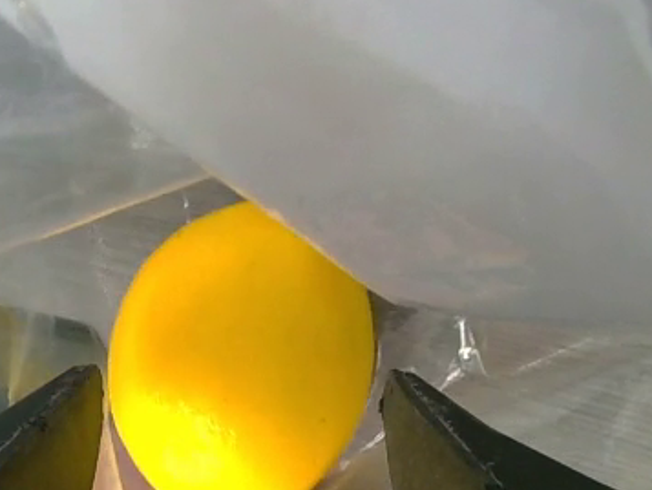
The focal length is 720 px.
Estimate the distance from the camera to the point at (x=294, y=450). [centimeters] Answer in JSON.

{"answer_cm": 15.4}

Work out which of the point at (x=59, y=311) and the point at (x=263, y=331) is closer to the camera. Answer in JSON.

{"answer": "point at (x=263, y=331)"}

How far would I have to move to get from the point at (x=294, y=450) to the point at (x=263, y=331) in a straight line? [centimeters] Answer in JSON.

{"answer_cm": 2.7}

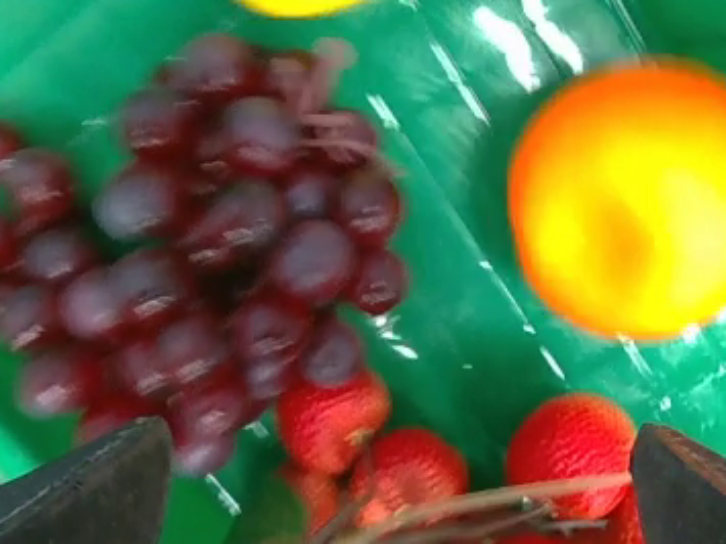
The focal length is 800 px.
Estimate the distance from the camera to the point at (x=262, y=471). [centimeters] Answer in JSON.

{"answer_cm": 29.0}

Work out which of the point at (x=655, y=450) and the point at (x=178, y=185) is closer to the camera. Answer in JSON.

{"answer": "point at (x=655, y=450)"}

How far would I have to move to get from the point at (x=178, y=185) to the point at (x=283, y=213) in a straight line? [centimeters] Answer in JSON.

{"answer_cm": 2.9}

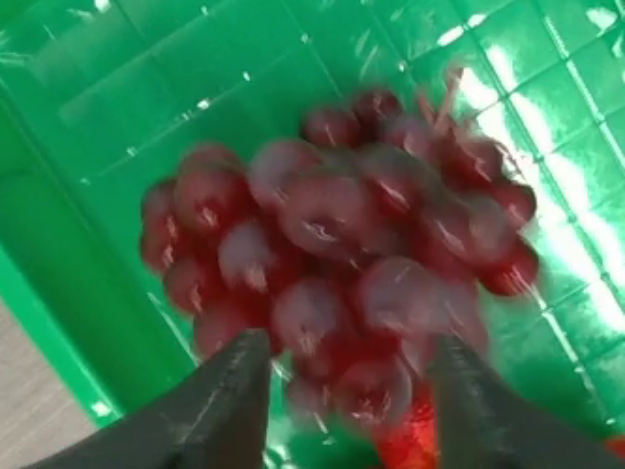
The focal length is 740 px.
Estimate the distance from the camera to the point at (x=111, y=115). [centimeters] Answer in JSON.

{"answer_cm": 27.8}

Work out which of the point at (x=595, y=87) and the point at (x=244, y=209) is closer to the camera. Answer in JSON.

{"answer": "point at (x=244, y=209)"}

How far would I have to move to get from the point at (x=169, y=222) to the point at (x=49, y=122) in a straight line? [centimeters] Answer in JSON.

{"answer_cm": 8.5}

